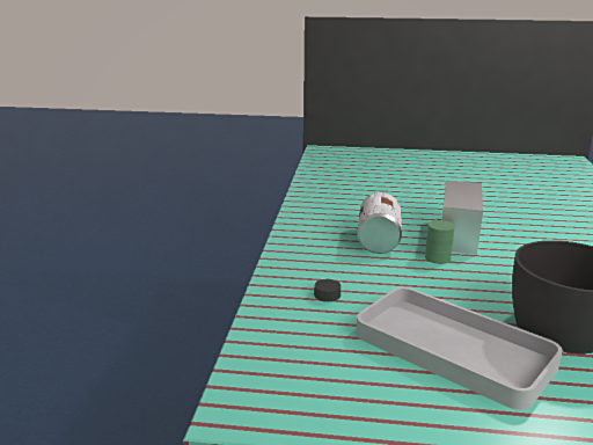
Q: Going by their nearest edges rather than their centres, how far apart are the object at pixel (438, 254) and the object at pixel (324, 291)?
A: 19 centimetres.
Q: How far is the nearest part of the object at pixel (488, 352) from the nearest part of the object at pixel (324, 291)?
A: 7 centimetres.
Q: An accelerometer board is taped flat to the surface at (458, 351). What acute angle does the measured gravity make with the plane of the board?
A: 90°.
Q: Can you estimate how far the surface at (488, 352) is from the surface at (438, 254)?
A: 25 centimetres.
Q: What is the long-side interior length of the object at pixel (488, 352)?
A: 22 centimetres.
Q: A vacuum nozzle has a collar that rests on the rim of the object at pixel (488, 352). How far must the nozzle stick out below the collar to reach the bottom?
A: 2 centimetres.
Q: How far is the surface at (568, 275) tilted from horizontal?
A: 82°.
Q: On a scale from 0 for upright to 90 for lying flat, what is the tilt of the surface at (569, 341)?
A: 15°.
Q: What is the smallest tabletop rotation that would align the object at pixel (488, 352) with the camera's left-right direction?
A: 41°.
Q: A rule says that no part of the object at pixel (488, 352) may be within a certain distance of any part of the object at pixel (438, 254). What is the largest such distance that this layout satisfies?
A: 15 centimetres.
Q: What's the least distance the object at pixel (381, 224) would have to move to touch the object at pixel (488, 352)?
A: 16 centimetres.
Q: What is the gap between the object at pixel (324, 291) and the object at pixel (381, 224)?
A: 14 centimetres.
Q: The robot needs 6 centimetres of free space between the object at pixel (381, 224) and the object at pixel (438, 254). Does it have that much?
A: Nope.
